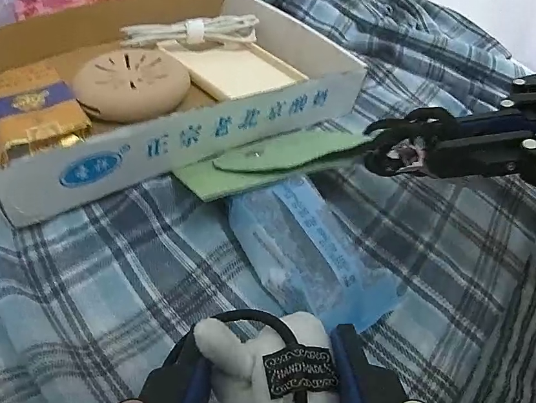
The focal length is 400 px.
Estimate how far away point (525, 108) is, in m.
0.169
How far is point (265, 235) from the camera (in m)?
0.164
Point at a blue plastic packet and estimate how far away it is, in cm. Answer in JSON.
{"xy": [303, 258], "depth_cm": 15.2}
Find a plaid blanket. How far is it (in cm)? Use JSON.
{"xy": [70, 302], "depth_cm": 15.2}
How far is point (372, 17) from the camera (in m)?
0.357
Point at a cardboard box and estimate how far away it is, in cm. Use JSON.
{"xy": [41, 185], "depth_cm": 15.6}
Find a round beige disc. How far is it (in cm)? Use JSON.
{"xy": [123, 86], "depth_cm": 22.4}
